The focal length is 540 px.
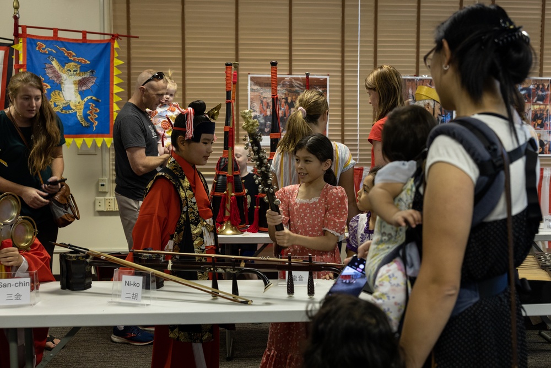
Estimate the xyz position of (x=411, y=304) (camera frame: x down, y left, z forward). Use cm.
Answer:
(24, -27, 106)

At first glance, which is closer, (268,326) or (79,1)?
(268,326)

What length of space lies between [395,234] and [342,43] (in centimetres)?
413

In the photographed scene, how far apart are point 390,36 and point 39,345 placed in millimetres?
4017

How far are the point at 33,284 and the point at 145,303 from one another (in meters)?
0.39

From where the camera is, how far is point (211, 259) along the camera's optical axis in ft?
6.52

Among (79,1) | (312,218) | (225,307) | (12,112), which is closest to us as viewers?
(225,307)

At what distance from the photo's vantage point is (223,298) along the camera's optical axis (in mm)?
1878

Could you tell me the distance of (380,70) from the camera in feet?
9.64

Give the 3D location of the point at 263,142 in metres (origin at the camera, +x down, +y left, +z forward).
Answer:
(-0.39, 0.12, 5.04)

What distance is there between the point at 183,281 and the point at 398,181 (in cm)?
97

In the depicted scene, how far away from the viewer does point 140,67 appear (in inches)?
192

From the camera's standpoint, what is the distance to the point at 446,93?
1.11 m

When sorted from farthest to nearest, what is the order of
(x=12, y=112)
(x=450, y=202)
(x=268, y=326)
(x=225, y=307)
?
(x=268, y=326)
(x=12, y=112)
(x=225, y=307)
(x=450, y=202)

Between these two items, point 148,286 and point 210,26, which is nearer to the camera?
point 148,286

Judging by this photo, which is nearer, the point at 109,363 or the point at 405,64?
the point at 109,363

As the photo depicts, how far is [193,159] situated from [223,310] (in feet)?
2.66

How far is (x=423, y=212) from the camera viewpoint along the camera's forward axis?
1044 mm

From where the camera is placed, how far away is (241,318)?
1.74 metres

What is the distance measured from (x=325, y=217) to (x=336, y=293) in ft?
3.86

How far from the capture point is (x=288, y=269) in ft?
6.37

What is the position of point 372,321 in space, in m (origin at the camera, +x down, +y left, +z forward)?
(0.26, -0.19, 1.03)

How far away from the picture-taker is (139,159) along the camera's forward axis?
3.49 metres
